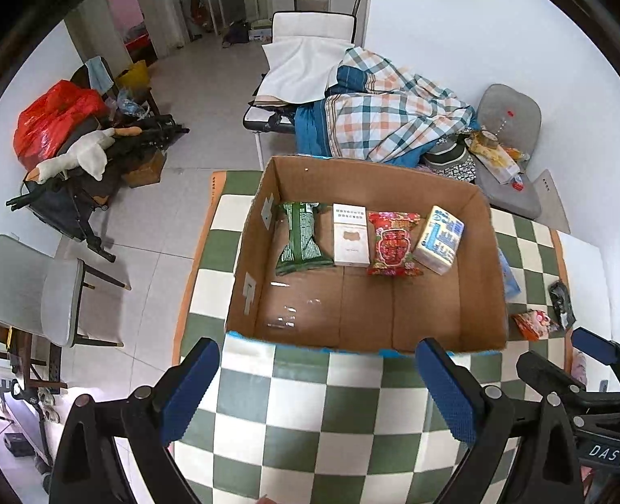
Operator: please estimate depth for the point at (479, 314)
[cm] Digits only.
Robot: 28.5
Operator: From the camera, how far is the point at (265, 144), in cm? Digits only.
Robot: 147.6
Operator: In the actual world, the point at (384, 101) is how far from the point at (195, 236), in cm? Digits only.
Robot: 110.0
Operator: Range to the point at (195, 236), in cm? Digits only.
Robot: 122.1
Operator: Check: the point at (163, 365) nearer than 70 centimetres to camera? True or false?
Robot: False.
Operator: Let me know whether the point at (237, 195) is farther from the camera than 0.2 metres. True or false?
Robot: True.
